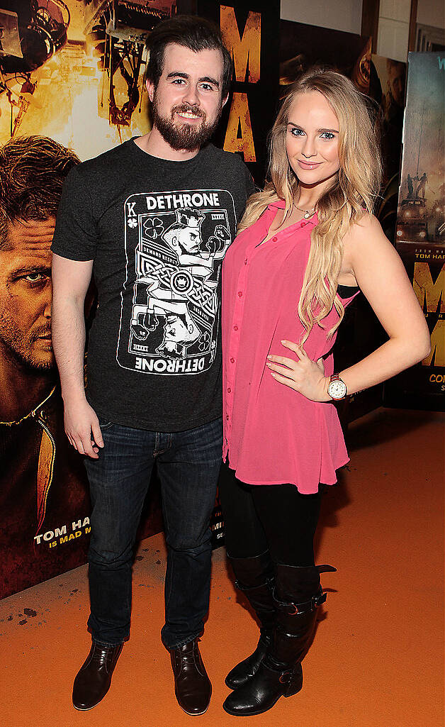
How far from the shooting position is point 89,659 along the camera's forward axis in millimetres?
2027

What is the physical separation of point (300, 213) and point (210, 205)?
0.80ft

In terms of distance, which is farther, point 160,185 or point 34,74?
point 34,74

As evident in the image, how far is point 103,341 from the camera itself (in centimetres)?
183

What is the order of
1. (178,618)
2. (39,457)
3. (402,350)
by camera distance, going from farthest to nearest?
(39,457), (178,618), (402,350)

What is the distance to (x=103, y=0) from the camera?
2244 millimetres

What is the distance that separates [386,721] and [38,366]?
5.27ft

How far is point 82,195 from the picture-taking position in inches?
67.9

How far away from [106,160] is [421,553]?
2127mm

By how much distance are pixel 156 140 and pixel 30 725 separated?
1.68 m

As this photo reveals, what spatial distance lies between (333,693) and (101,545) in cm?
87

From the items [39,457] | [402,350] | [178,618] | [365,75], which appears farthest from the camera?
[365,75]

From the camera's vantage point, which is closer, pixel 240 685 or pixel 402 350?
pixel 402 350

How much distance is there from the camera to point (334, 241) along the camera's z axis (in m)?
1.63

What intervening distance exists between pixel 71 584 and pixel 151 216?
5.16ft

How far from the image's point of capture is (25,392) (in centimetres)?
236

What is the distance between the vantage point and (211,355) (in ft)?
6.11

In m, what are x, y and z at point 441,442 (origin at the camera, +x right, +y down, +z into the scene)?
(1.36, 0.49, 4.12)

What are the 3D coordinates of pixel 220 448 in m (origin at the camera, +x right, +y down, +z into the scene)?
(-0.01, 0.25, 1.95)

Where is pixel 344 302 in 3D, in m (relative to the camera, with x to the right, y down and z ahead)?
(0.32, -0.16, 1.73)

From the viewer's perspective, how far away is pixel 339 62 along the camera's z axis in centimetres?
357

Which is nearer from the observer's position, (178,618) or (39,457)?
(178,618)

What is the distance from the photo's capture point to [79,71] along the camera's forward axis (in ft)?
7.40
